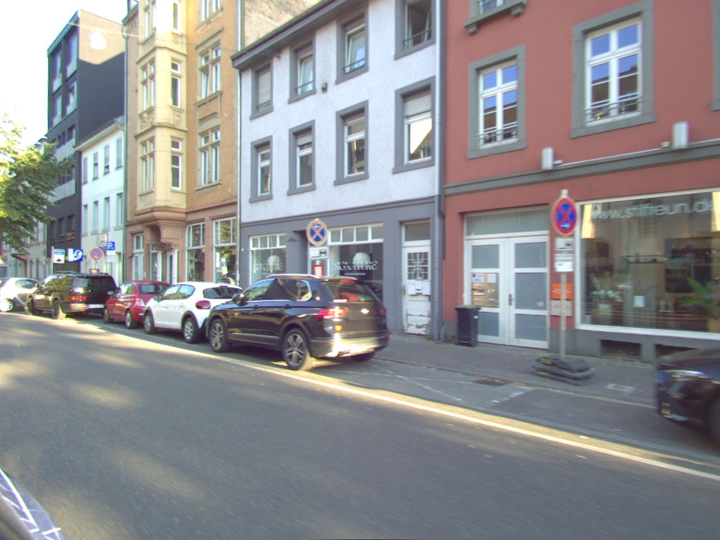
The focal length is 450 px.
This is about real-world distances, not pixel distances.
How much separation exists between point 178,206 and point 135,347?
11.6m

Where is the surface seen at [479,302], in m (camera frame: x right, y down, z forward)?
(2.90, 0.75, 10.82)

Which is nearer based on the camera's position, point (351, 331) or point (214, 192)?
point (351, 331)

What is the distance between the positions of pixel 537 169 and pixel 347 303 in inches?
198

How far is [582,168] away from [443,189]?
3179 millimetres

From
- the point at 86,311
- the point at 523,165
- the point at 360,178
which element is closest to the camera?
the point at 523,165

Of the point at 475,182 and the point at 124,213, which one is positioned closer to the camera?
the point at 475,182

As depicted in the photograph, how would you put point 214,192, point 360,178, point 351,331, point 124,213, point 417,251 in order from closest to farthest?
point 351,331 → point 417,251 → point 360,178 → point 214,192 → point 124,213

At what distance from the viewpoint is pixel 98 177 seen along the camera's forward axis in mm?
29296

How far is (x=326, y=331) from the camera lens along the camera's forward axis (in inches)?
287

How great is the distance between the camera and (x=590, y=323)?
30.1 feet

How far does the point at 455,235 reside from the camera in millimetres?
10796

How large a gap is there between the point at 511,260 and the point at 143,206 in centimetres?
1732

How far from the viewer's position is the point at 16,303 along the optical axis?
68.6 ft

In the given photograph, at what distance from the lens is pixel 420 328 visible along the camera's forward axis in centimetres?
1170

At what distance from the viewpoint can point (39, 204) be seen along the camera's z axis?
25.7 metres

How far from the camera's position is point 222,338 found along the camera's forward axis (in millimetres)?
9389

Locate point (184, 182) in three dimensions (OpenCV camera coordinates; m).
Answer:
(-7.99, -3.91, 20.70)

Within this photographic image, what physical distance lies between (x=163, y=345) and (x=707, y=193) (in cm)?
1168

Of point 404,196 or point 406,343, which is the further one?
point 404,196

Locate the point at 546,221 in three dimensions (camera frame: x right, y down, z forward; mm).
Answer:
(4049, -1026, 9636)

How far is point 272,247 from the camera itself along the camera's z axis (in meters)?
16.2

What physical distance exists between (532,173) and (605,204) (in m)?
1.64
